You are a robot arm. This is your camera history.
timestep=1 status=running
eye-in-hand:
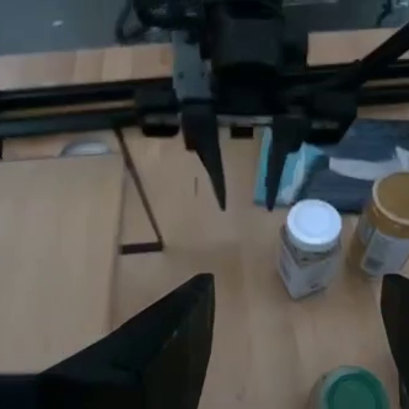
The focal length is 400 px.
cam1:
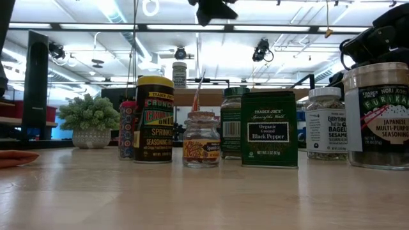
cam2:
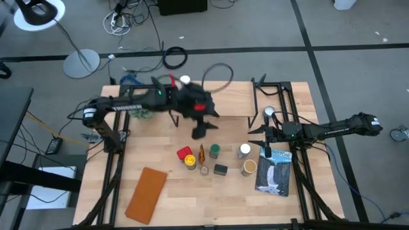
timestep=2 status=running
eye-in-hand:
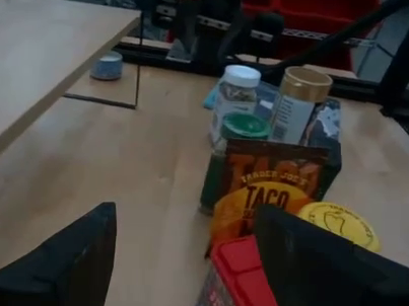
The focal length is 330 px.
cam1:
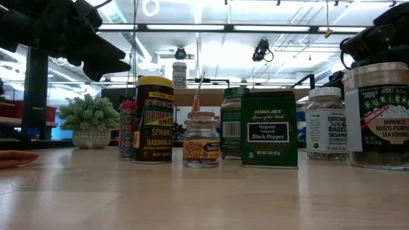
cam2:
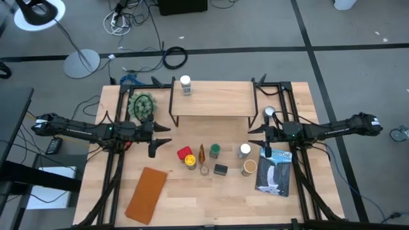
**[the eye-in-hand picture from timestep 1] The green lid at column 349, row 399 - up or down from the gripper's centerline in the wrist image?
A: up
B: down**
B

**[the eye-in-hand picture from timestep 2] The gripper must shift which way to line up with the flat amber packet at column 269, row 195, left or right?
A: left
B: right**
B

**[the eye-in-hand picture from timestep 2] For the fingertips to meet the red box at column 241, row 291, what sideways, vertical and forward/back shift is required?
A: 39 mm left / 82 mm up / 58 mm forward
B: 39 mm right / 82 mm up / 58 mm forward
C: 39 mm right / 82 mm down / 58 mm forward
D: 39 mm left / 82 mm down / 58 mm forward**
C

